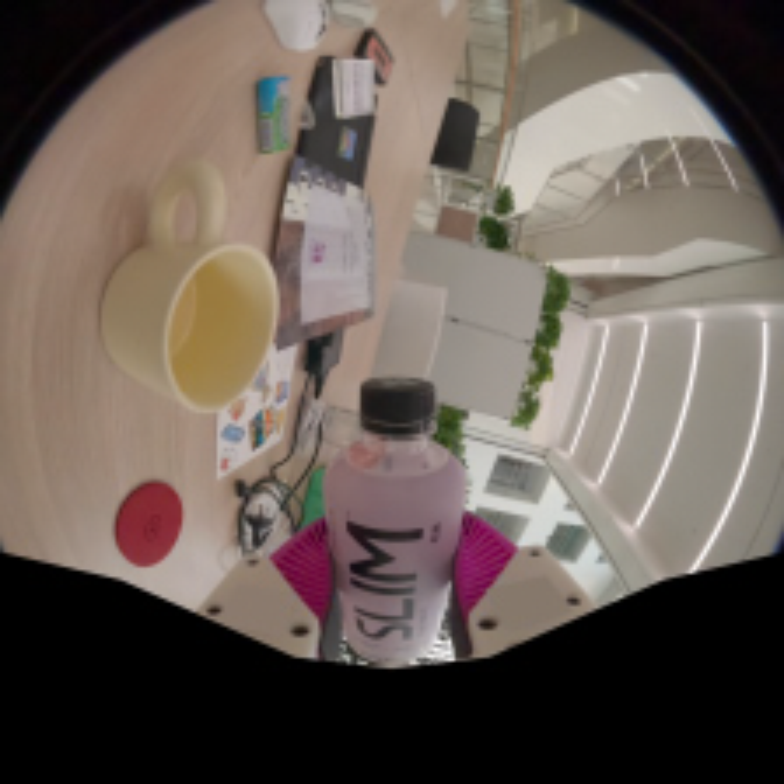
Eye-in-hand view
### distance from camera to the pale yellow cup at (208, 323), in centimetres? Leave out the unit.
17.7

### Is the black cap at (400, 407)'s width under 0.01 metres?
No

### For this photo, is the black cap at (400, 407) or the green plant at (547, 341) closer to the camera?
black cap

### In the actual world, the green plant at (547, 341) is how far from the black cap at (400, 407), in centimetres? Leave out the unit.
307.5

